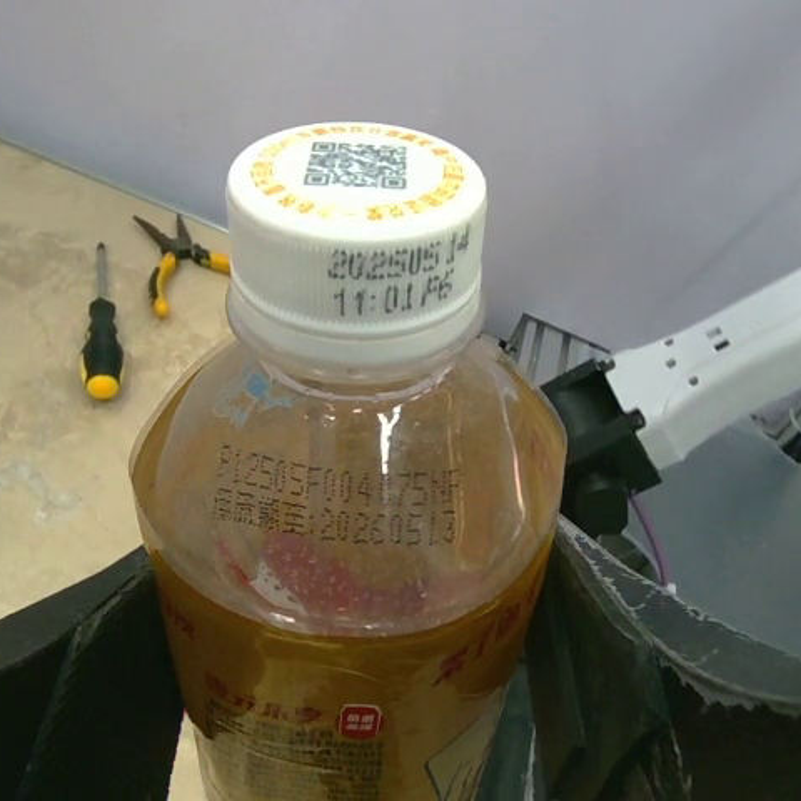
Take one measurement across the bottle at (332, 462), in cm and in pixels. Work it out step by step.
Physical size ≈ 6.3 cm
Edges: (134, 462), (563, 462)
Size in pixels = 563 − 134 = 429 px
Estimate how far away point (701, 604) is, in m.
0.546
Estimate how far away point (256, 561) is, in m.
0.089
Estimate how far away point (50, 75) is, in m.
0.724
